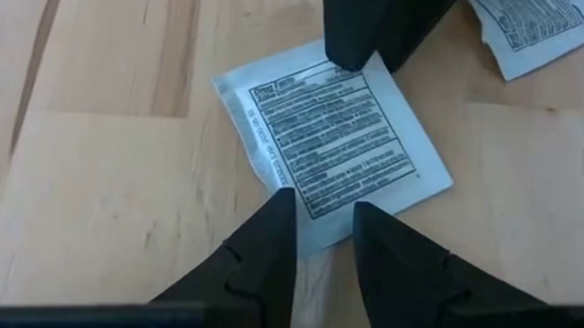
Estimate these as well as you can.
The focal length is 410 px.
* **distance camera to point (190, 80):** 12 cm
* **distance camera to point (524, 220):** 12 cm
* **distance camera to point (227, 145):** 12 cm
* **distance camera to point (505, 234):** 12 cm
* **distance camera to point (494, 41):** 14 cm
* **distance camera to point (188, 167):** 11 cm
